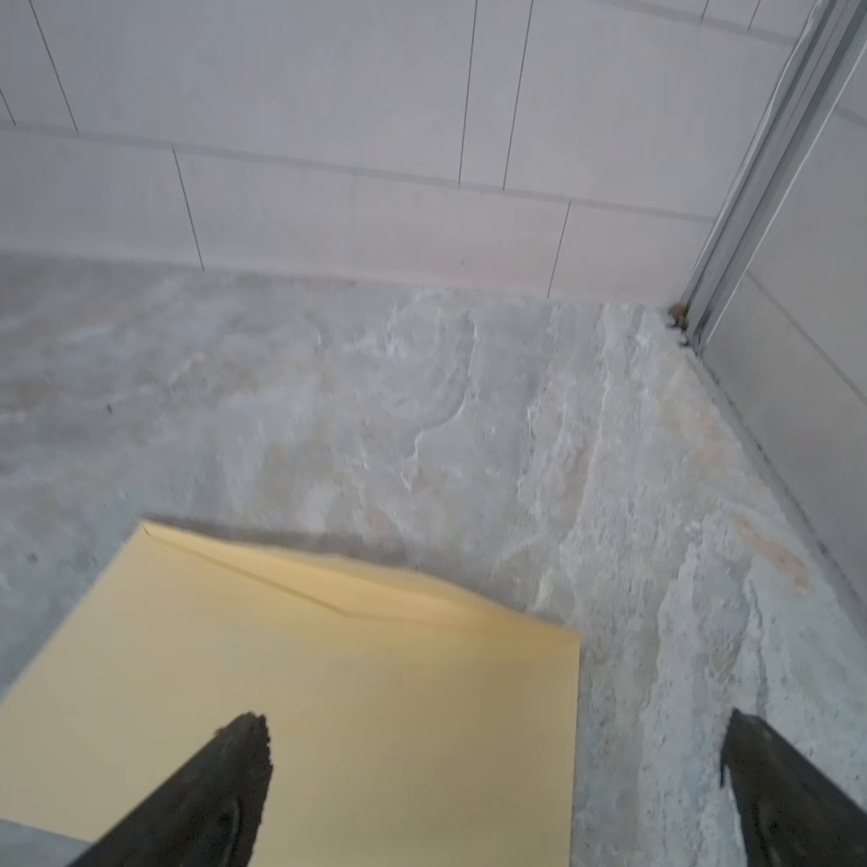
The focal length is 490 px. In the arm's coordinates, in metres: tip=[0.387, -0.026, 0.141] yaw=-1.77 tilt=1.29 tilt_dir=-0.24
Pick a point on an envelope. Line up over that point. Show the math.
Envelope: pixel (410, 688)
Going straight down, the gripper lands: below the image
Gap right in the image ~ -0.018 m
Gap up in the image ~ 0.060 m
Image right, in the arm's axes = (cos(yaw), sin(yaw)) = (cos(-1.77), sin(-1.77)) = (-0.198, -0.980)
Image up, in the arm's axes = (-sin(yaw), cos(yaw)) = (0.980, -0.198)
Move = gap right * image right + gap up * image up = -0.018 * (-0.198, -0.980) + 0.060 * (0.980, -0.198) = (0.062, 0.006) m
New position = tip + move = (0.387, -0.026) + (0.062, 0.006) = (0.449, -0.020) m
Distance to move = sqrt(0.062**2 + 0.006**2) = 0.062 m
Lined up before the move (within 0.02 m)? 0.062 >= 0.02, so no
